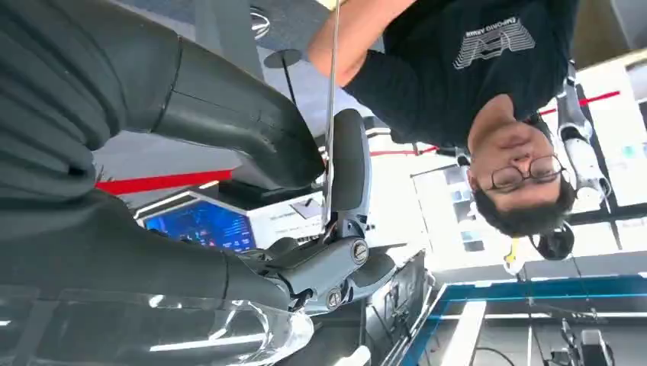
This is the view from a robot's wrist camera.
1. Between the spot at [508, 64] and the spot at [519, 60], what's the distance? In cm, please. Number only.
3.1
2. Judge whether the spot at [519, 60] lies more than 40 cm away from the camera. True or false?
true
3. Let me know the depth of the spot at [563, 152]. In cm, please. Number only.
149.3
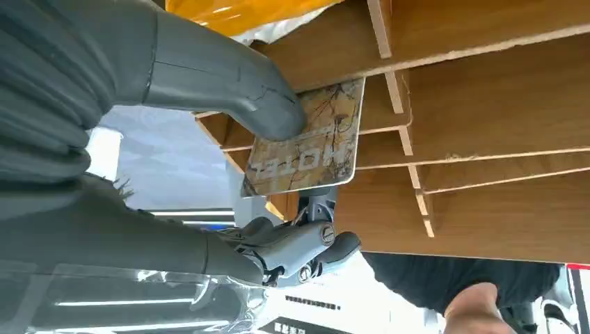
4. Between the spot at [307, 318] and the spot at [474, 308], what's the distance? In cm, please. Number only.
569.9
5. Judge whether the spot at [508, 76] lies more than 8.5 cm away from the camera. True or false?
true
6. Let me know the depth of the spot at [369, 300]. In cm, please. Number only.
533.3
